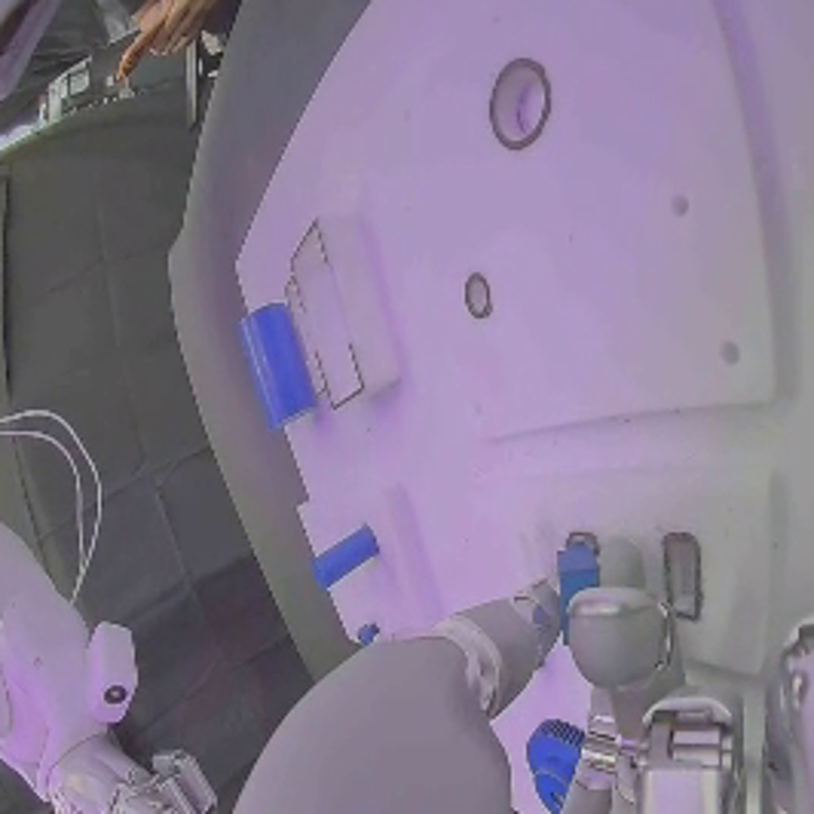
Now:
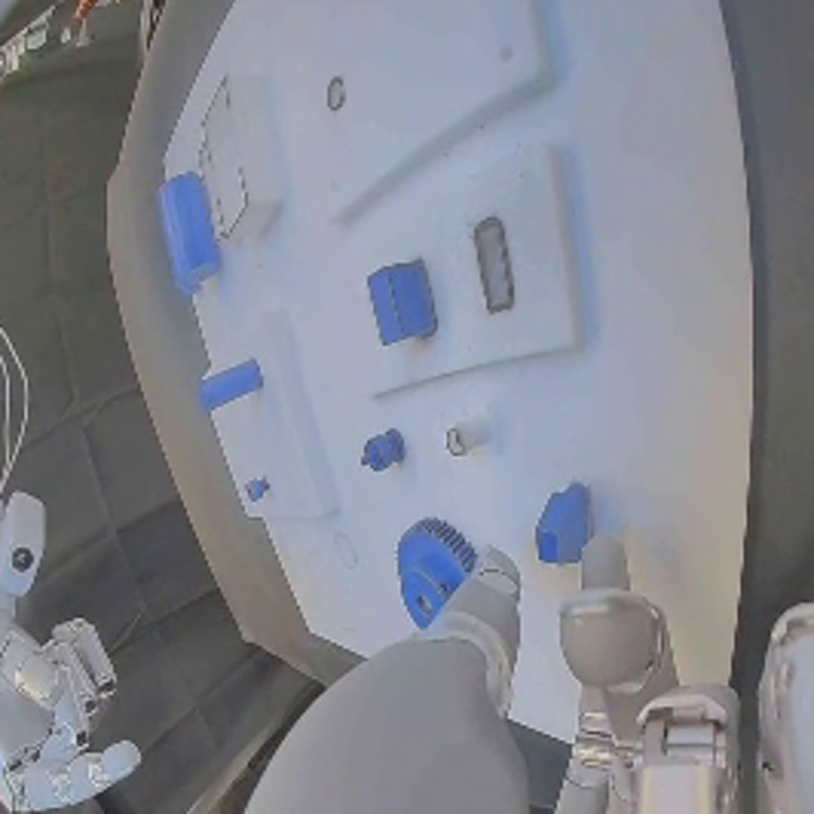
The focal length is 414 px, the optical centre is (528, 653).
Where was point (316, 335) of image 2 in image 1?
[447, 529]
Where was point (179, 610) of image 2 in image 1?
[254, 659]
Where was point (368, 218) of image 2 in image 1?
[523, 450]
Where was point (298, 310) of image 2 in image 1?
[423, 495]
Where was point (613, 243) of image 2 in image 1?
out of view
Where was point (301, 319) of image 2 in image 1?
[427, 506]
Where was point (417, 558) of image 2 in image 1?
[557, 762]
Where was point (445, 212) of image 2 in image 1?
[633, 501]
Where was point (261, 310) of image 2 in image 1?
[373, 472]
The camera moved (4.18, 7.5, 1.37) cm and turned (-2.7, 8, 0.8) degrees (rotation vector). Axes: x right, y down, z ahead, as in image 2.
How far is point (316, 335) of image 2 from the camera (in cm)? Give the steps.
In image 1: (447, 529)
Lens distortion: too large to triangulate
Depth ≈ 17.6 cm
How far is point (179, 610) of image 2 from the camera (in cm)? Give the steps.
In image 1: (254, 659)
Lens distortion: too large to triangulate
Depth ≈ 92.1 cm
